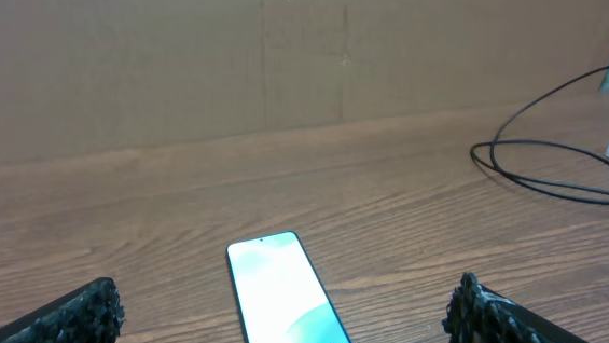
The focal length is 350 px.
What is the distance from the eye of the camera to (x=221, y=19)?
1.730ft

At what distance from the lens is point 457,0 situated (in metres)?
0.64

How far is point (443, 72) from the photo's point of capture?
0.70 metres

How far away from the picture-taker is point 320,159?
21.27 inches

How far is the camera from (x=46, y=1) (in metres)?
0.45

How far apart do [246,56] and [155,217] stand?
0.30m

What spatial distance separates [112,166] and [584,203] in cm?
64.2

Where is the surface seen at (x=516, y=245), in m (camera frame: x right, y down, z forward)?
(0.222, 0.077, 0.371)

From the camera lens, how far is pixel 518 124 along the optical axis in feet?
2.18

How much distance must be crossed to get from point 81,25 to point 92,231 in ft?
0.95

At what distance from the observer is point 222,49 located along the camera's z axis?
54.6 cm

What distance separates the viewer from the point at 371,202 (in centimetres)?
43.8

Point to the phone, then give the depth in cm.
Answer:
[286, 297], 29.7 cm

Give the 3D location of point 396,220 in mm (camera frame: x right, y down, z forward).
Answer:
(105, 57, 407)

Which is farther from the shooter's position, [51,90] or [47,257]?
[51,90]

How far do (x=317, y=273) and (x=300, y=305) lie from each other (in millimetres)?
48

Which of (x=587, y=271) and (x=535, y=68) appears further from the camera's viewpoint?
(x=535, y=68)

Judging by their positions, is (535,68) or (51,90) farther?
(535,68)
